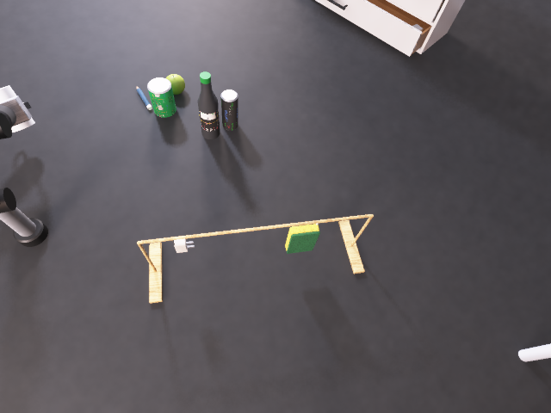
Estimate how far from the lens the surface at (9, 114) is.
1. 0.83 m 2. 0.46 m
1
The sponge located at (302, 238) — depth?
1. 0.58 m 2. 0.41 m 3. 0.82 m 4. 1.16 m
3
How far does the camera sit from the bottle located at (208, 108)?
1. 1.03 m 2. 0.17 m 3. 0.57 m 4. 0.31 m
1
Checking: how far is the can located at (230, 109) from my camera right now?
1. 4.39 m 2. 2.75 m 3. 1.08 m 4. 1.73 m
3
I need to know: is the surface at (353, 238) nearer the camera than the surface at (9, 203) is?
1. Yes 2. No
2
